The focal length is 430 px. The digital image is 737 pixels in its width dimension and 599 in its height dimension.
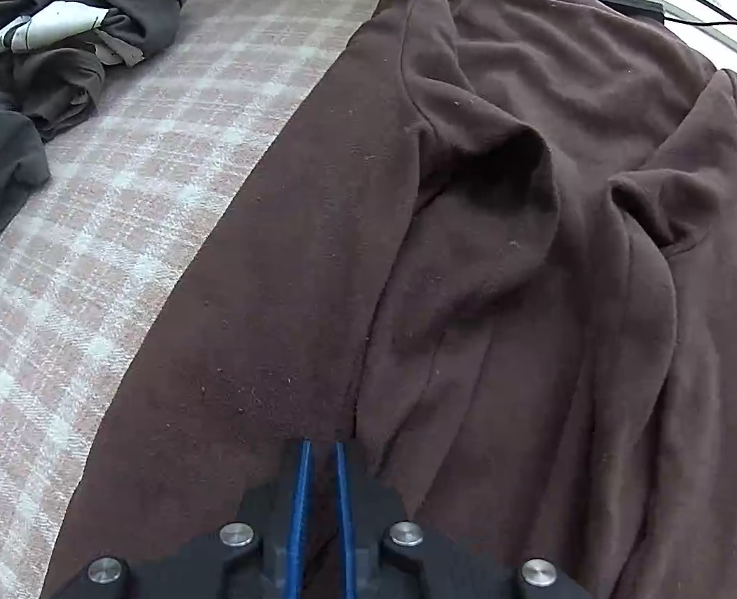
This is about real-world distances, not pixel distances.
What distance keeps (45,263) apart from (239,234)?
0.12 meters

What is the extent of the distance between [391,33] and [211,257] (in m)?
0.15

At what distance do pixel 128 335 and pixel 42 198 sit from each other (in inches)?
4.87

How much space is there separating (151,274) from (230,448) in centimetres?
8.9

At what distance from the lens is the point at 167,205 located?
17.7 centimetres

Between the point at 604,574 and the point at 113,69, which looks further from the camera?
the point at 113,69

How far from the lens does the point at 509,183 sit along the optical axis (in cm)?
15.0

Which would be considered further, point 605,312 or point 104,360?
point 104,360

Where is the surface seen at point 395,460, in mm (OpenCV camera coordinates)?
(8, 44, 114)

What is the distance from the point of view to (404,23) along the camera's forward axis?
19.2cm

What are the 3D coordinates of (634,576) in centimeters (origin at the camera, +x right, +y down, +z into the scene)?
(8.3, 7.8, 9.1)

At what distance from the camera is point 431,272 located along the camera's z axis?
0.445 feet

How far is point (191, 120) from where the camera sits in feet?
0.66

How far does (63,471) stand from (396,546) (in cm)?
14.0

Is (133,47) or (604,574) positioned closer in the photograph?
(604,574)

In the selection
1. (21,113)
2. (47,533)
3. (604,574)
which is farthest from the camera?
(21,113)

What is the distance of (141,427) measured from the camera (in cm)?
11.2

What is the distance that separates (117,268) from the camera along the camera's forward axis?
0.17 metres

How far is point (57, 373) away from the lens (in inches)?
5.73

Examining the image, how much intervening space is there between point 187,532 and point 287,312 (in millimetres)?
71

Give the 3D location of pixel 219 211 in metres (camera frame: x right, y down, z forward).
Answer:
(-0.062, -0.038, 0.172)

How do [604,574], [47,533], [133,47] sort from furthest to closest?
1. [133,47]
2. [47,533]
3. [604,574]

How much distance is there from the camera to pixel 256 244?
0.457ft
